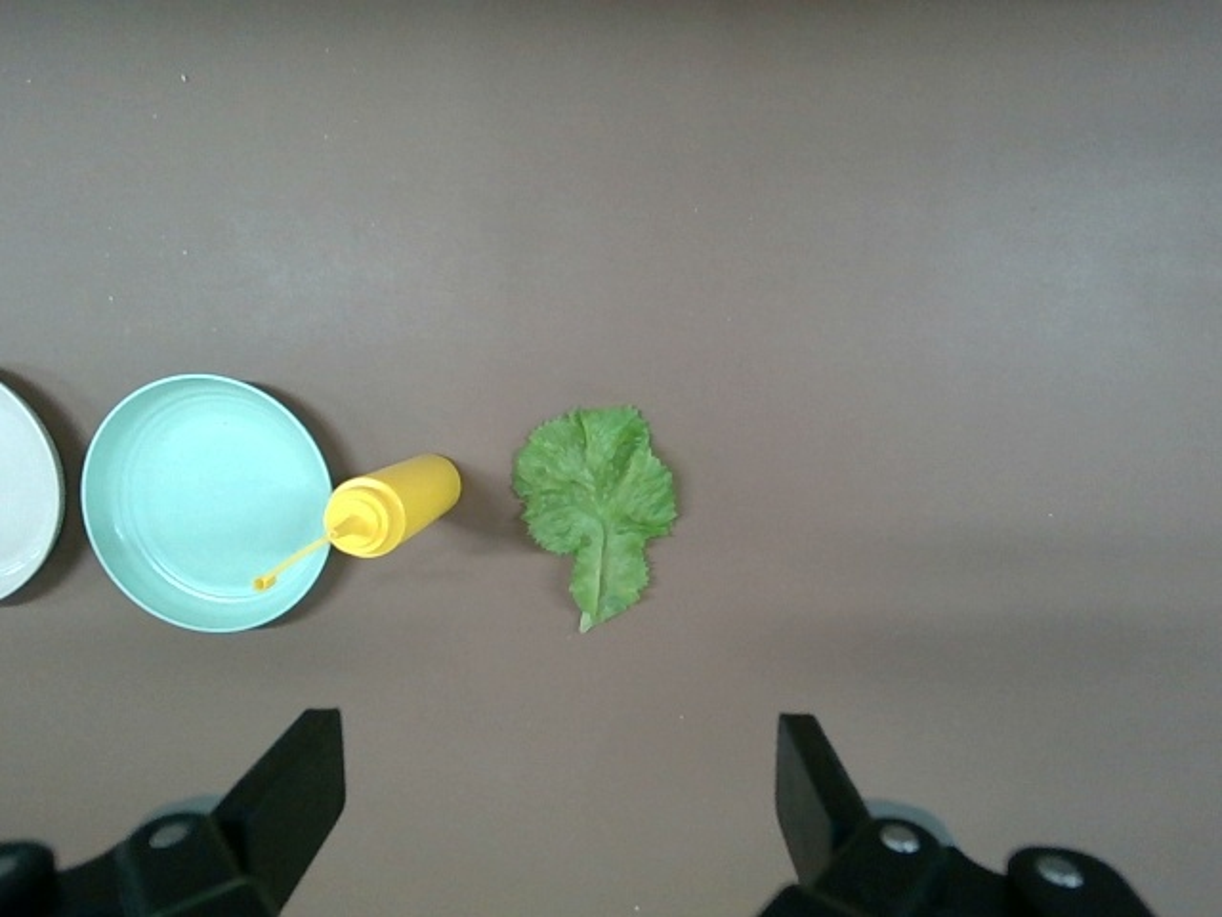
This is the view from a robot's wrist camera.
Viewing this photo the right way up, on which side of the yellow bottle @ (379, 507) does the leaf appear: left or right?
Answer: right
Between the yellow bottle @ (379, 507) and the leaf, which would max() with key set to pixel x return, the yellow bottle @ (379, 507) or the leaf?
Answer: the leaf
